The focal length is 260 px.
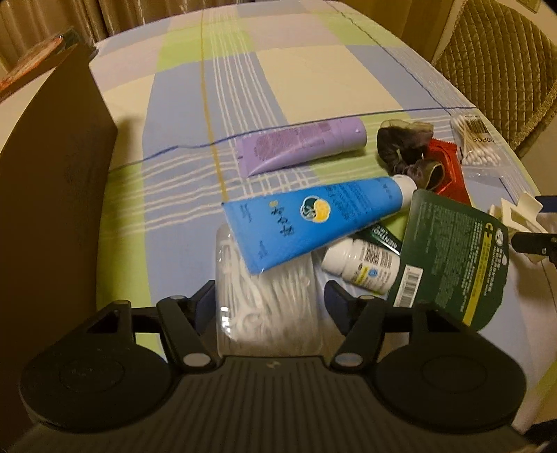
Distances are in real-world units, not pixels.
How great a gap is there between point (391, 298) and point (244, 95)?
0.24 meters

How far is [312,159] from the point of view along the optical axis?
0.678 feet

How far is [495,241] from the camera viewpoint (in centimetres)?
14.5

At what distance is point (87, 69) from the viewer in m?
0.16

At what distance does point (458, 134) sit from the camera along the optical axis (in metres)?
0.23

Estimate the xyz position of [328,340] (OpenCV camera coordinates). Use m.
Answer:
(0.033, 0.070, 0.140)

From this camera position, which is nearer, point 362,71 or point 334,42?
point 362,71

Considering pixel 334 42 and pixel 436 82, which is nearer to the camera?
pixel 436 82

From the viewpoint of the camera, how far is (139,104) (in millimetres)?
255

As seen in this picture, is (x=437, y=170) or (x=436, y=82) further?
(x=436, y=82)

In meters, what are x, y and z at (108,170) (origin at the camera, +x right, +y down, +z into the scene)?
(-0.157, -0.049, 0.208)

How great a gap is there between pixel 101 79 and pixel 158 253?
1.096 ft

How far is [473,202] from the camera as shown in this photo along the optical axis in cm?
19.8

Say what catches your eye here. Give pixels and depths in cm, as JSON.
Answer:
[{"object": "tall brown cardboard box", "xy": [52, 174], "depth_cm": 12.1}, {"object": "blue squeeze tube", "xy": [313, 217], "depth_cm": 14.4}]

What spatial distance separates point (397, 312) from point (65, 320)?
0.577ft

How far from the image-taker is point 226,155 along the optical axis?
215 millimetres

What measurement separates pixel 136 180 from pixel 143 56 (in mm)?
274

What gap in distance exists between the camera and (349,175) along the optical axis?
0.21 metres
